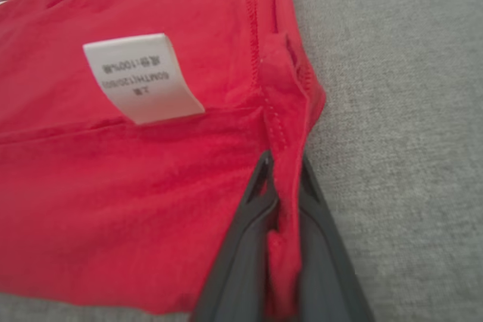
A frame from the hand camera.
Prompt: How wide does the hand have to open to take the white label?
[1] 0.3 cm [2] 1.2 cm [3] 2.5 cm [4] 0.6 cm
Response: 3

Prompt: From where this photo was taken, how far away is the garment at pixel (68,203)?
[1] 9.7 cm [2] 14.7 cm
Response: 1

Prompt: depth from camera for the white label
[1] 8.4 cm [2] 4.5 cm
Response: 1

